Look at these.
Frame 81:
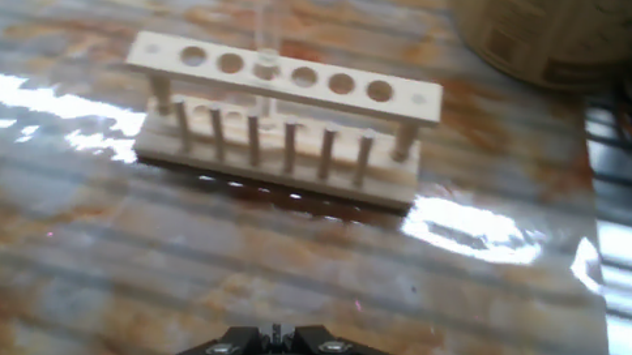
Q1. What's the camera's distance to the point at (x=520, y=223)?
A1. Around 49 cm.

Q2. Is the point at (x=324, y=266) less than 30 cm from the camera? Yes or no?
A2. No.

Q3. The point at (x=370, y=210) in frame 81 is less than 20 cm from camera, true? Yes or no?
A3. No.

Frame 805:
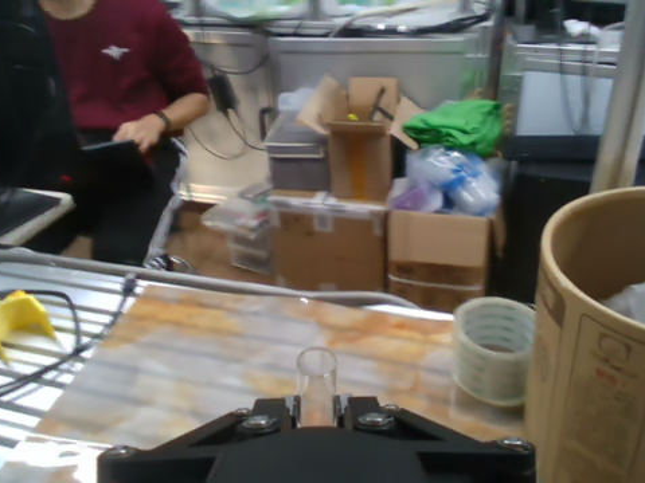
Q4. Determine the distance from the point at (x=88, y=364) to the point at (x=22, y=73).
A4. Around 58 cm.

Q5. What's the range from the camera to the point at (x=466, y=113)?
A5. Around 180 cm.

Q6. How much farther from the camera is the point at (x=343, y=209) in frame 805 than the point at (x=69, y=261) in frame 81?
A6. 144 cm.

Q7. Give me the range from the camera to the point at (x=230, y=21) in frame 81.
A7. Around 58 cm.

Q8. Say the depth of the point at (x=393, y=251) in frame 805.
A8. Around 181 cm.

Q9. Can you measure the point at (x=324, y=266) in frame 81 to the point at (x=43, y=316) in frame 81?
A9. Around 21 cm.

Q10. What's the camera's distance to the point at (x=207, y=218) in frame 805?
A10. Around 220 cm.

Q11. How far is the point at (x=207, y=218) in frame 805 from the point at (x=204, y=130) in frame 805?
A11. Around 40 cm.

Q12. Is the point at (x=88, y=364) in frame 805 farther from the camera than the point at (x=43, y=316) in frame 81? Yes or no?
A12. Yes.

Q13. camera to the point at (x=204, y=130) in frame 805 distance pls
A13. Around 239 cm.

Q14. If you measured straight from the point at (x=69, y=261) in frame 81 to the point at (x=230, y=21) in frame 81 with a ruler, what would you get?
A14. Around 28 cm.

